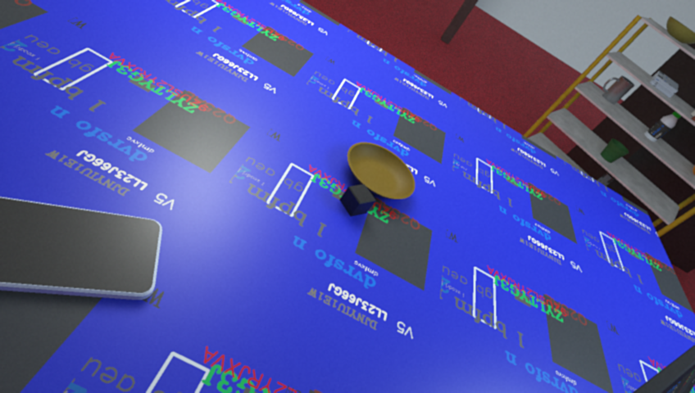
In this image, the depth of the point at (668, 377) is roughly 25.3 cm.
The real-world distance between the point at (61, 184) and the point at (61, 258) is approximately 7.9 cm.
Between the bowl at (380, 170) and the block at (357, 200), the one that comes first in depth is the block.
